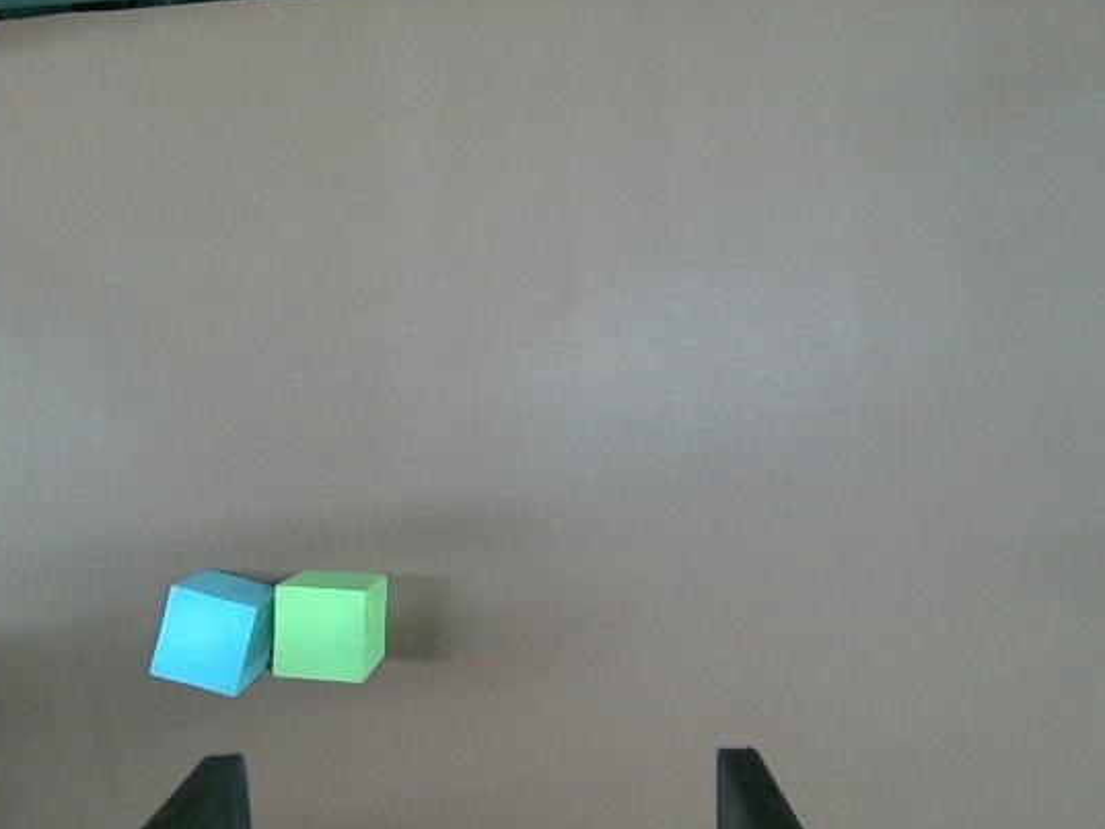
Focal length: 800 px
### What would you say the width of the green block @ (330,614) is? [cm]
Roughly 7.1 centimetres

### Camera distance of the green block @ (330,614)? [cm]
Roughly 51.1 centimetres

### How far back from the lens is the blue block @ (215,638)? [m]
Roughly 0.515 metres

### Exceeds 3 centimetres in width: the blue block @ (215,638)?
Yes

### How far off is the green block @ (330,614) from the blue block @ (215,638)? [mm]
Roughly 78 millimetres

